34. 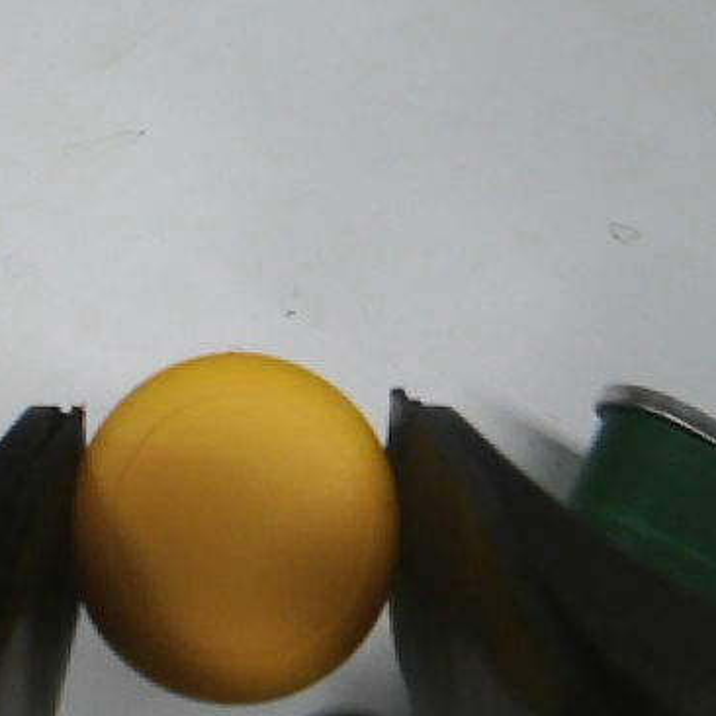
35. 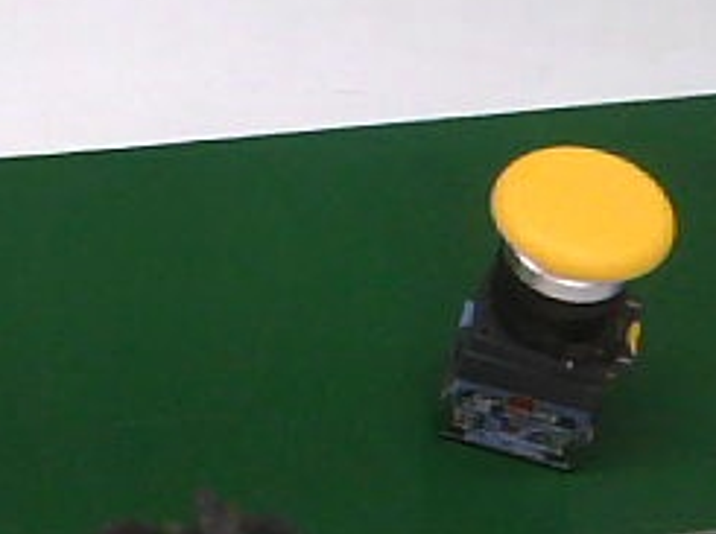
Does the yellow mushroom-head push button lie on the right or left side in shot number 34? Left
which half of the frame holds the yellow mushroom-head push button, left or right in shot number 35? Right
